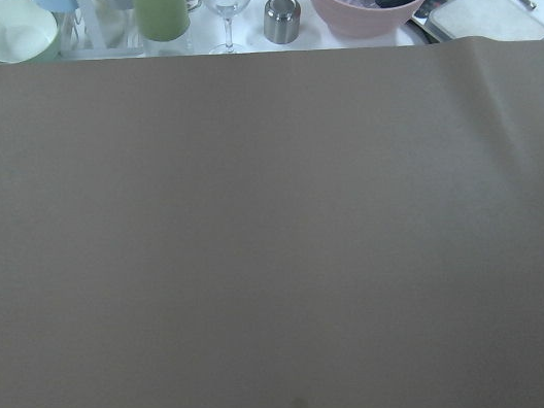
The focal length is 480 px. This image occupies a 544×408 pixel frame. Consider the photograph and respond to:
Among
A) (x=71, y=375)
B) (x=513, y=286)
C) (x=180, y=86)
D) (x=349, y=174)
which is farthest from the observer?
(x=180, y=86)

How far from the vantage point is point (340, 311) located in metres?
0.459

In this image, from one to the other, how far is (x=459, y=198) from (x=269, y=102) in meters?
0.241

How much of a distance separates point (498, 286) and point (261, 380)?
0.814 feet

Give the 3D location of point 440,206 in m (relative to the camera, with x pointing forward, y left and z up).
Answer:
(0.517, -0.180, -0.003)

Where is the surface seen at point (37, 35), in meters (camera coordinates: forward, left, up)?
(0.710, 0.355, 0.255)

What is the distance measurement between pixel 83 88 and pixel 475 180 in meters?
0.470

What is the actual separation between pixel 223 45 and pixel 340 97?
0.852 ft

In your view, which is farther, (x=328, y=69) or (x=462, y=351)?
(x=328, y=69)

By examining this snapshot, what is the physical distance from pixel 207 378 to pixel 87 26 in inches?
20.61

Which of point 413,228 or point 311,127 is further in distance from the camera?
point 311,127

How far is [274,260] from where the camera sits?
1.580 feet

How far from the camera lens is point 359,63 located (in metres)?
0.611

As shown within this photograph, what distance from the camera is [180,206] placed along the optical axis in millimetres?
505

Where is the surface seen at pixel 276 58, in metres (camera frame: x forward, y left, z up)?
(0.609, -0.006, 0.187)

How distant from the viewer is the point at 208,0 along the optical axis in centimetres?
62.0

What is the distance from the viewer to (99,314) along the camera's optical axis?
1.472 feet

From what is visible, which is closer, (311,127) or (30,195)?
(30,195)

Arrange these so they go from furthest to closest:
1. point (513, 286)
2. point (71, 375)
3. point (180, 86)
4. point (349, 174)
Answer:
point (180, 86) > point (349, 174) > point (513, 286) > point (71, 375)

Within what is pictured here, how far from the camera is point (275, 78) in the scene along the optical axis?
0.593 m

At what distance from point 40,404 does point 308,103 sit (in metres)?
0.417

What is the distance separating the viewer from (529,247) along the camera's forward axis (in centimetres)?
49.8

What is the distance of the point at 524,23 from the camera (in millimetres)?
755
